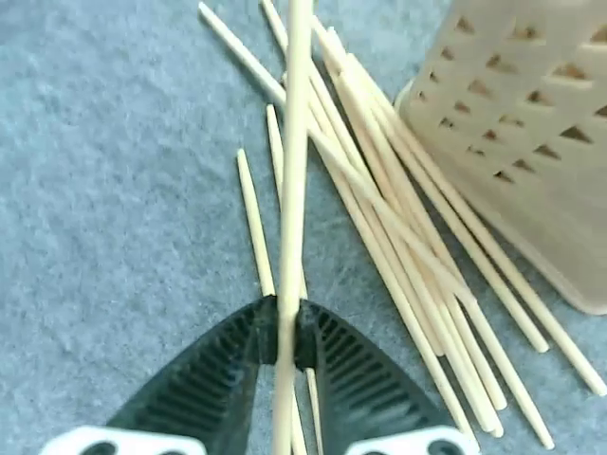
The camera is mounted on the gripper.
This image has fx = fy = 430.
Input: Depth-wise, the spot at pixel (560,57) or the spot at pixel (522,328): which comes first?
Output: the spot at pixel (560,57)
Input: How far is it from the spot at pixel (560,57) over to the loose chopsticks near (397,238), in cm?
Output: about 10.4 cm
Input: If I'm looking through this camera, how far away is the loose chopsticks near (397,238), in cm?
Output: about 19.9 cm
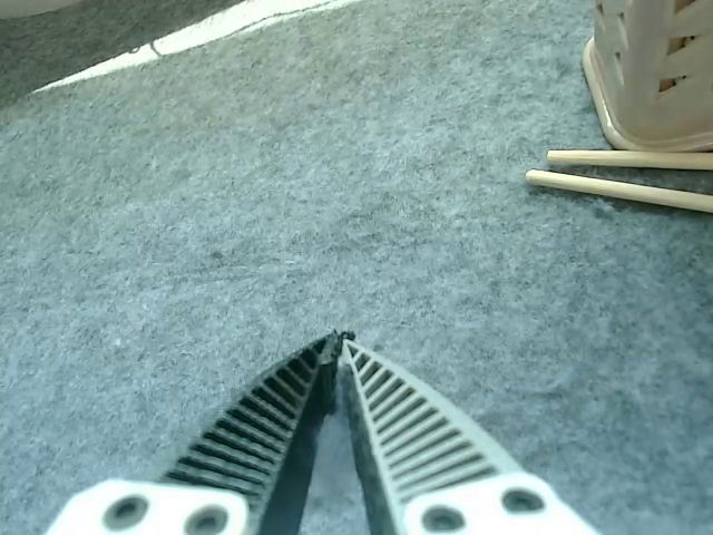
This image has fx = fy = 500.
Input: Depth-wise, the loose chopsticks near (624,191) or the spot at pixel (671,32): which comes first?
Output: the spot at pixel (671,32)
Input: How far is it from the basket near (657,78) over to the spot at pixel (196,349), in cm?
Output: about 19.9 cm
Input: If I'm looking through this camera, how far away is the basket near (657,78), in cm?
Output: about 15.8 cm
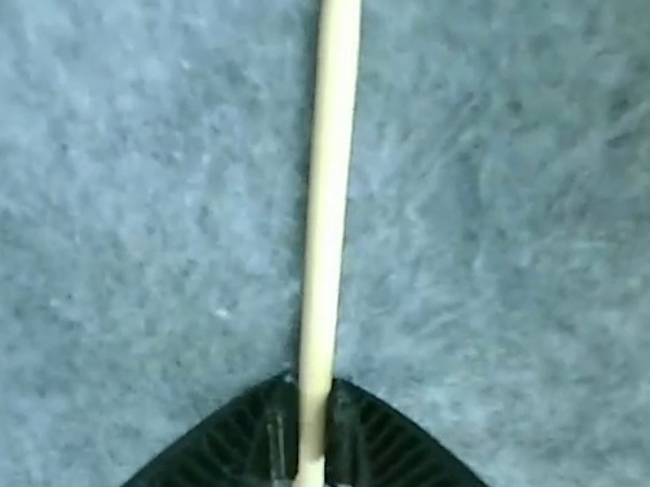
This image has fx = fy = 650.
Input: How far is it from the single chopstick near (329,183) over to the spot at pixel (235,98), in cm?
Output: about 1.9 cm
Input: If I'm looking through this camera, how far away is the single chopstick near (329,183), in cm?
Output: about 10.1 cm
